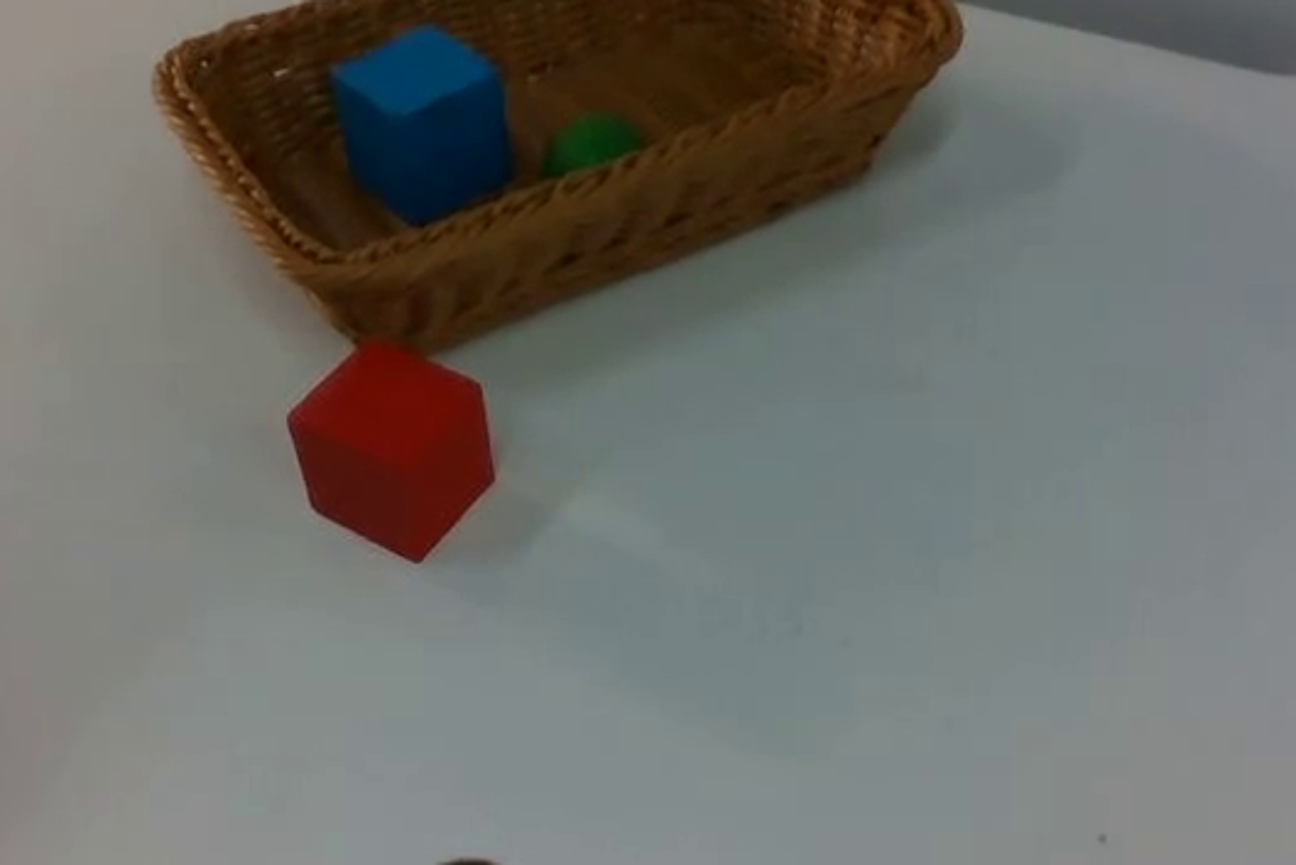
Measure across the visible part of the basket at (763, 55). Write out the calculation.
Actual span ≈ 30.0 cm
Opposite edges: (237, 214), (952, 7)
Span in the image = √((952 − 237)² + (214 − 7)²) = 744 px
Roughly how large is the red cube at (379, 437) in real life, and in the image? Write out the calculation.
Actual span ≈ 7.0 cm
Opposite edges: (308, 400), (481, 491)
Span in the image = √((481 − 308)² + (491 − 400)²) = 195 px
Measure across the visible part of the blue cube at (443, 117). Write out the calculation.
Actual span ≈ 7.1 cm
Opposite edges: (349, 155), (503, 93)
Span in the image = √((503 − 349)² + (155 − 93)²) = 166 px
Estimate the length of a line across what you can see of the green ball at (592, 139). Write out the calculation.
Actual span ≈ 3.7 cm
Opposite edges: (546, 153), (633, 128)
Span in the image = √((633 − 546)² + (153 − 128)²) = 91 px
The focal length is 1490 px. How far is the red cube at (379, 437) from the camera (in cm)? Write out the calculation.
Distance = focal length × actual span ÷ span in the image = 1490 × 7.0 ÷ 195 = 53.5 cm
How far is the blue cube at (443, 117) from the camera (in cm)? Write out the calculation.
Distance = focal length × actual span ÷ span in the image = 1490 × 7.1 ÷ 166 = 63.7 cm
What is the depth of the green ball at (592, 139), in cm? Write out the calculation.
Distance = focal length × actual span ÷ span in the image = 1490 × 3.7 ÷ 91 = 60.6 cm
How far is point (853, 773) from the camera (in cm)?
45.8
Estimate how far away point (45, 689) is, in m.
0.49
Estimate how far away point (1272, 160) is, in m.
0.64
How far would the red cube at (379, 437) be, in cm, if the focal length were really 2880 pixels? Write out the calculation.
Distance = focal length × actual span ÷ span in the image = 2880 × 7.0 ÷ 195 = 103.4 cm
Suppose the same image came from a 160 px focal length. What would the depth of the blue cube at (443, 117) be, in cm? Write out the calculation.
Distance = focal length × actual span ÷ span in the image = 160 × 7.1 ÷ 166 = 6.8 cm
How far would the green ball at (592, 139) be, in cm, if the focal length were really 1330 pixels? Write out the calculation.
Distance = focal length × actual span ÷ span in the image = 1330 × 3.7 ÷ 91 = 54.1 cm
